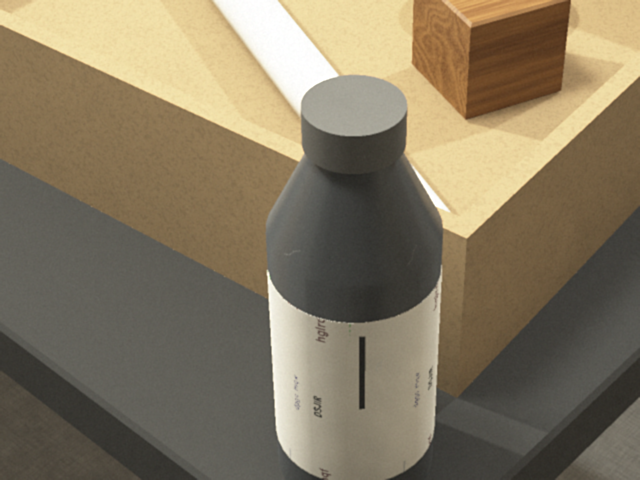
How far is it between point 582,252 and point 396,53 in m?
0.166

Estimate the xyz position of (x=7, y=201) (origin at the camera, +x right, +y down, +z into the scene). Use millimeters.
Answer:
(-132, -16, 605)

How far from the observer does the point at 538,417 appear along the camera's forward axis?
0.506 meters

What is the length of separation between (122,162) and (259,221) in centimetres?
7.1

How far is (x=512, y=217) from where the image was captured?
1.605 ft

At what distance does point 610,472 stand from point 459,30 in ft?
3.247

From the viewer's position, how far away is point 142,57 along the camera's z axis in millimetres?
682

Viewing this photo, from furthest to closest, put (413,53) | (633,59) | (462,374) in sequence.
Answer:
(413,53) > (633,59) > (462,374)

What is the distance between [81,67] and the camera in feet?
1.808

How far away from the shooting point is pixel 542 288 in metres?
0.540

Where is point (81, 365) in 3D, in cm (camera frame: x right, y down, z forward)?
(-8.8, 4.6, 53.0)

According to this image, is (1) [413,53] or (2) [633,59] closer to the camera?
(2) [633,59]

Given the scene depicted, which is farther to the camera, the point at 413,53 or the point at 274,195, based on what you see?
the point at 413,53

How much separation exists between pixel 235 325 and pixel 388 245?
0.149m

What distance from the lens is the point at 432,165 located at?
61.3cm

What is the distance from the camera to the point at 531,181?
19.30 inches

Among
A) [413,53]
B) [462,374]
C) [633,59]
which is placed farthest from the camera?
[413,53]

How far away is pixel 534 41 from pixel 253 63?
135 millimetres

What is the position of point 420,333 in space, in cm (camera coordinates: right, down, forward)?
(3.0, 2.8, 43.3)

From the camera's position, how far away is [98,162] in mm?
580

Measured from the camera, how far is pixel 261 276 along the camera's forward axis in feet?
1.804

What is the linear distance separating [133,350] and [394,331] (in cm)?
14.5

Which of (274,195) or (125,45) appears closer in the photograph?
(274,195)
